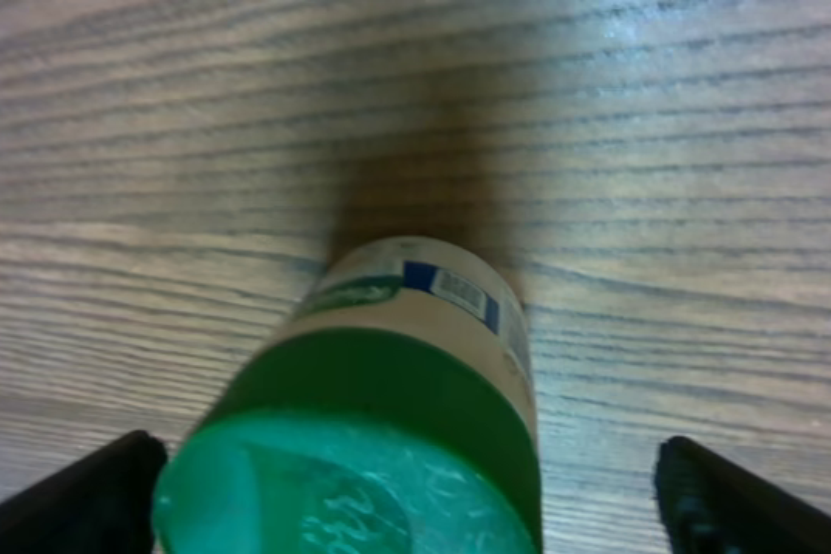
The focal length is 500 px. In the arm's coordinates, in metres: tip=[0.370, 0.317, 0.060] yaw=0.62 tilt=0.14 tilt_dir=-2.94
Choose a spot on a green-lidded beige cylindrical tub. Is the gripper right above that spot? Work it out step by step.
Green-lidded beige cylindrical tub: pixel (393, 386)
Spot straight below the gripper: (448, 313)
Offset right in the picture ≈ -0.002 m
Offset up in the picture ≈ 0.023 m (as if seen from straight overhead; perspective puts the point's pixel below the landing spot)
Picture right, in the arm's axes = (cos(yaw), sin(yaw)) = (cos(0.62), sin(0.62)) = (0.814, 0.581)
Picture up, in the arm's axes = (-sin(yaw), cos(yaw)) = (-0.581, 0.814)
Move = offset right × picture right + offset up × picture up = -0.002 × (0.814, 0.581) + 0.023 × (-0.581, 0.814) = (-0.015, 0.018) m
Goal = tip + move = (0.370, 0.317) + (-0.015, 0.018) = (0.355, 0.335) m
Length of the move = √((-0.015)² + 0.018²) = 0.023 m
Lined up (within 0.02 m)? 0.023 ≥ 0.02, so no
